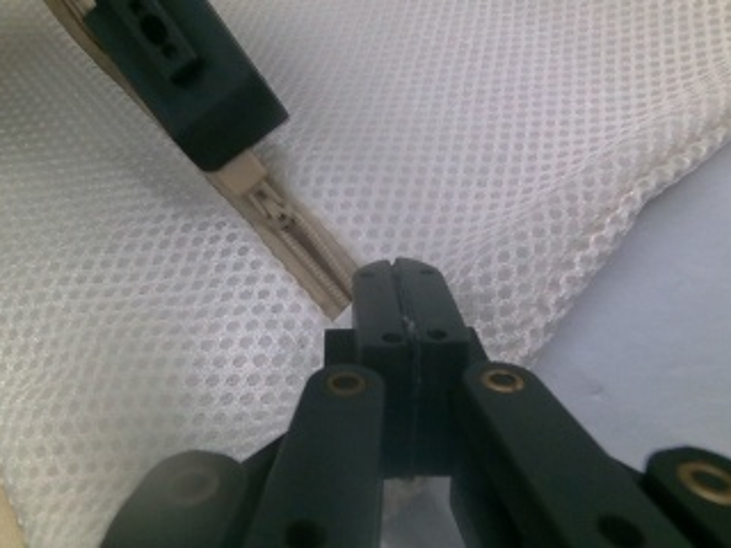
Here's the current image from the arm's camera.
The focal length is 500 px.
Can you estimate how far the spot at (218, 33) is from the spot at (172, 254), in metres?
0.049
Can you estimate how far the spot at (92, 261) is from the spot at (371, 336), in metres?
0.076
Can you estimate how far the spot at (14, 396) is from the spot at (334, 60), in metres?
0.137
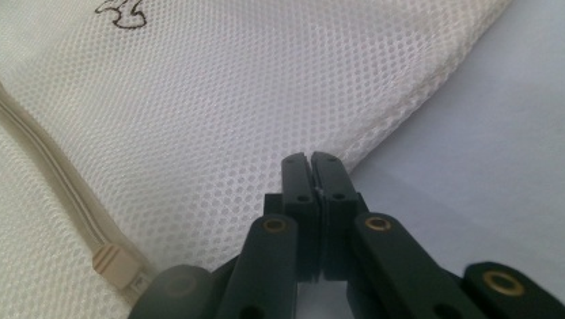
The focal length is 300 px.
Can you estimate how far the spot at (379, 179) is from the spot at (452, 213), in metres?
0.033
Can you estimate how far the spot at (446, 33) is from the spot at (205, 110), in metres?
0.128
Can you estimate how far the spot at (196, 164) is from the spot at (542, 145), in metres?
0.149
